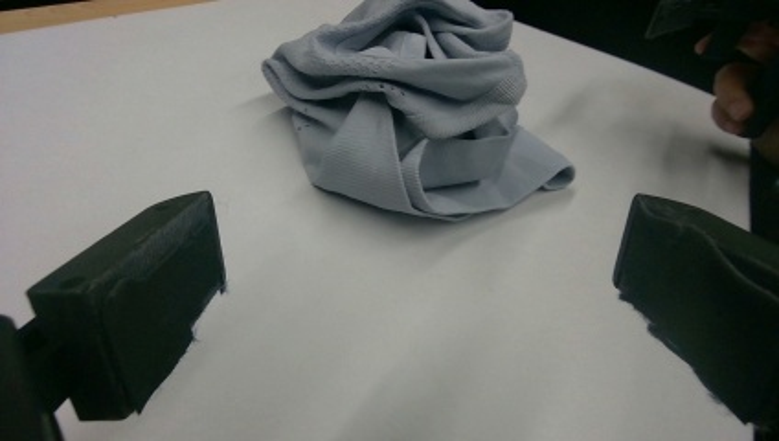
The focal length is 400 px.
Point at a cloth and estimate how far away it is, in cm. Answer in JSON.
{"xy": [423, 101], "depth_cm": 19.5}
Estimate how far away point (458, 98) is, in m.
0.194
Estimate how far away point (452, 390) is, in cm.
16.0
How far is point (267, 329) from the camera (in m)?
0.165
